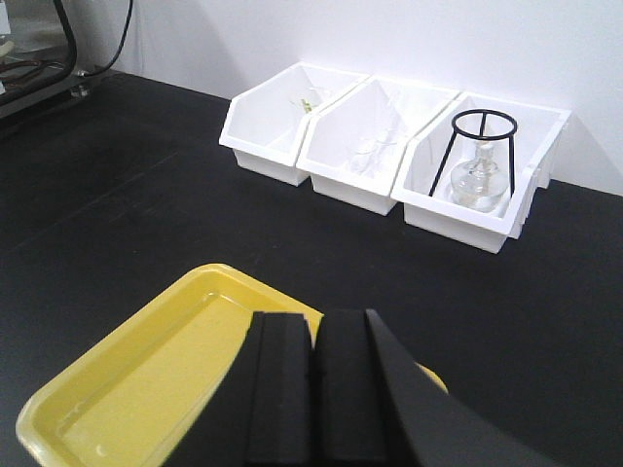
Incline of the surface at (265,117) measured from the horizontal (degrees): 80
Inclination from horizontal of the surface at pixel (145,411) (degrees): 1
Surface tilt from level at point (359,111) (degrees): 82
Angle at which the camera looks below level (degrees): 39
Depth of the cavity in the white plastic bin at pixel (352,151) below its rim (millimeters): 104
